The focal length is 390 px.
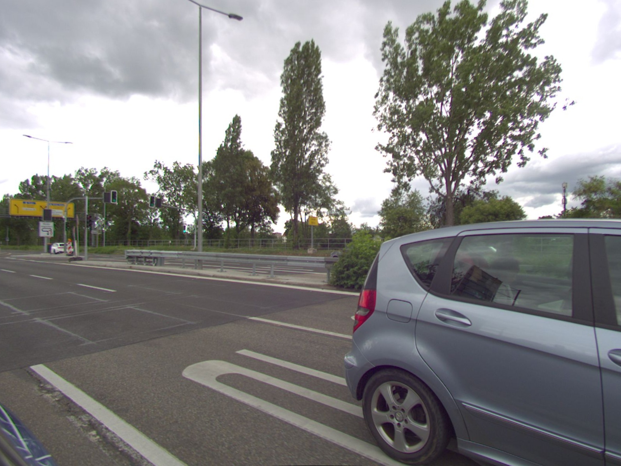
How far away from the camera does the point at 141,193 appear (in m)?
76.8

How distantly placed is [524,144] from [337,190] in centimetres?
1978

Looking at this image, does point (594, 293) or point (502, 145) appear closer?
point (594, 293)

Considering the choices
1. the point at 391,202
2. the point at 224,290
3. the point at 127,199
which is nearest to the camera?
the point at 224,290

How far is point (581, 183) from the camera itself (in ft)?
92.1

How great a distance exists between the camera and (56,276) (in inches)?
671

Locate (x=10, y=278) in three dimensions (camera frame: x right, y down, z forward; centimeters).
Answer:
(-1299, 190, 1704)

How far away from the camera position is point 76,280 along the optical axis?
49.7 feet

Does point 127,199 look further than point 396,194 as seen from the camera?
Yes

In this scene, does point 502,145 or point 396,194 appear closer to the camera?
point 502,145

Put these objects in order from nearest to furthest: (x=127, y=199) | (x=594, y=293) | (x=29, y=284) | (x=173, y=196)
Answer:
(x=594, y=293), (x=29, y=284), (x=173, y=196), (x=127, y=199)

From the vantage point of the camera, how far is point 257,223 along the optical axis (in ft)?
171

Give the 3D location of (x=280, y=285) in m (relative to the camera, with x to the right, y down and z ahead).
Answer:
(-0.92, 1.57, 11.91)

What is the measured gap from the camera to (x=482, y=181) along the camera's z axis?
34911 millimetres

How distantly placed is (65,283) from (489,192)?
3458cm

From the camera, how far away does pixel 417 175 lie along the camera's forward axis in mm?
34626

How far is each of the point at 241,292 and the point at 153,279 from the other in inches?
238

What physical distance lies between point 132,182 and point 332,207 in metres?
50.7

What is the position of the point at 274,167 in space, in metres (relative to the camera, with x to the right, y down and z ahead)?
(-3.48, -6.07, 37.20)

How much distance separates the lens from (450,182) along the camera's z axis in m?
33.2

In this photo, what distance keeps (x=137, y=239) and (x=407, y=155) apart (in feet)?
204

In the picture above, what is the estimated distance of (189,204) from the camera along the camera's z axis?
56.5m

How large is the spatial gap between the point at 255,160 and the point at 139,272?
124 feet
